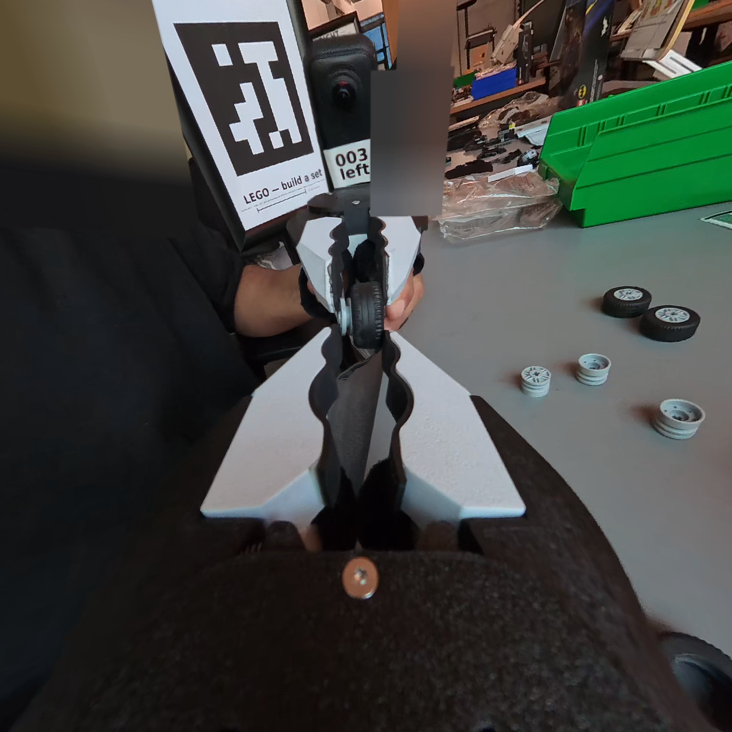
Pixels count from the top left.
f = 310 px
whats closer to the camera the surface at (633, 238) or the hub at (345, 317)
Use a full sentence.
Looking at the surface at (633, 238) and the hub at (345, 317), what sits nearer the lens is the hub at (345, 317).
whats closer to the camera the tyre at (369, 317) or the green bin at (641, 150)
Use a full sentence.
Looking at the tyre at (369, 317) and the green bin at (641, 150), what sits nearer the lens is the tyre.
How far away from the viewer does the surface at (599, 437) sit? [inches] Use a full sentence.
The surface at (599, 437) lies at roughly 7 in from the camera.
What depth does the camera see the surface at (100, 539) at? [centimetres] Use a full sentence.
Along the camera's viewing axis, the surface at (100, 539) is 21 cm out.
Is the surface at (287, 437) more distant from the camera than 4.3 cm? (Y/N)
Y
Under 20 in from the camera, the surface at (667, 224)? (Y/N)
Y
